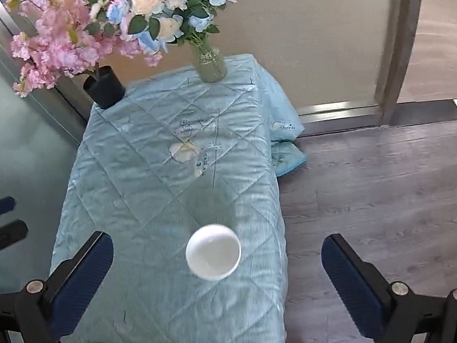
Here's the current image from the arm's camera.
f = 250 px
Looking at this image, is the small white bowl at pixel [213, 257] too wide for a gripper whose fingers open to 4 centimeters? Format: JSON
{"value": true}
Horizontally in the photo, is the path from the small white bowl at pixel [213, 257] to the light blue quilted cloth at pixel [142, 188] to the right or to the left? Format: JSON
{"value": "left"}
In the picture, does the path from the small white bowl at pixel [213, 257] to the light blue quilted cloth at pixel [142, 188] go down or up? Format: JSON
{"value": "up"}
